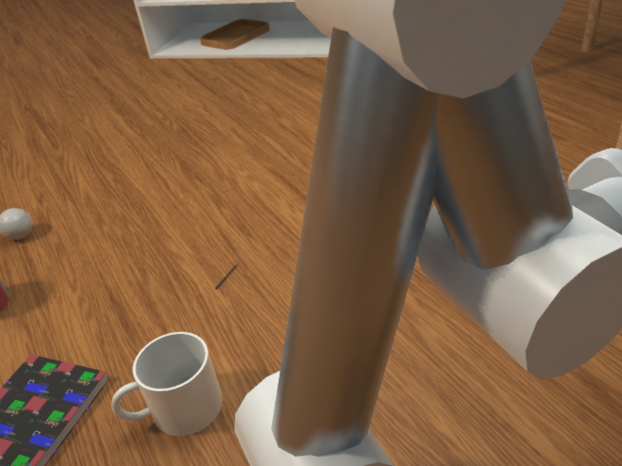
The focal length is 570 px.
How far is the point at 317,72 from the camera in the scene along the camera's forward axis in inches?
61.62

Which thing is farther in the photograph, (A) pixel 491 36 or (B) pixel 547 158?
(B) pixel 547 158

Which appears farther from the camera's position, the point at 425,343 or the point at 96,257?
the point at 96,257

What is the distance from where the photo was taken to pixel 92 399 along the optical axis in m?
0.75

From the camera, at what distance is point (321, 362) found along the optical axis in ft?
1.27

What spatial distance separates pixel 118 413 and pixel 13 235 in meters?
0.52

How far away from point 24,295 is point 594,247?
88.3 cm

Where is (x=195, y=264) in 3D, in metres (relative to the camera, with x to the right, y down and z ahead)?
(-0.193, 0.053, 0.953)

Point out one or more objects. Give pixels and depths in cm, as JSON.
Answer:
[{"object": "ball", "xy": [15, 224], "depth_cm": 103.0}, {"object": "mug", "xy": [171, 370], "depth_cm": 74.1}]

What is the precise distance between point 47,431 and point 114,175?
2.122 ft

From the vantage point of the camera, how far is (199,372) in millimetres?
656

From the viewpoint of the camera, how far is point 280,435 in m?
0.44

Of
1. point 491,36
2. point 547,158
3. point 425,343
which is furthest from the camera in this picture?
point 425,343

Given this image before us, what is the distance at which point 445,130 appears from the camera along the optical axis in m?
0.31

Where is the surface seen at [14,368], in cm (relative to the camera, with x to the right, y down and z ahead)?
(-42.0, 19.2, 81.0)

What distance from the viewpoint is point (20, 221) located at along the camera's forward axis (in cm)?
103.5

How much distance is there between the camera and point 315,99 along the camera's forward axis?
1428 millimetres

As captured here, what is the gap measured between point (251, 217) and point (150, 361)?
0.40 metres
